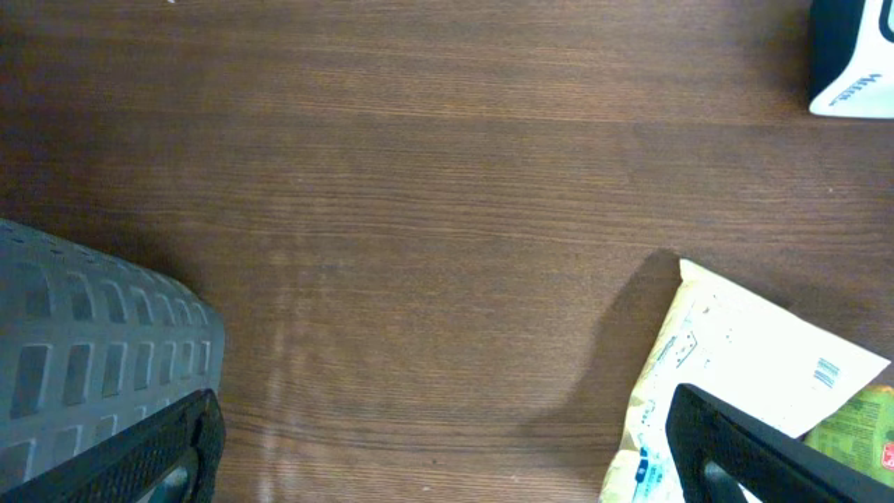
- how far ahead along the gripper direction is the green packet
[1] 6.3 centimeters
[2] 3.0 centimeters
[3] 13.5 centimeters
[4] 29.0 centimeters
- 3
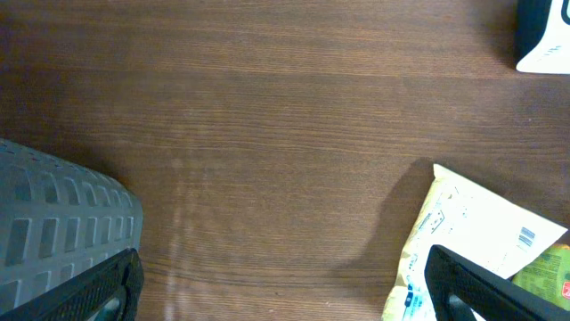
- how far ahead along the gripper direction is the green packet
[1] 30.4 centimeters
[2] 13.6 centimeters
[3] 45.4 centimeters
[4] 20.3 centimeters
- 2
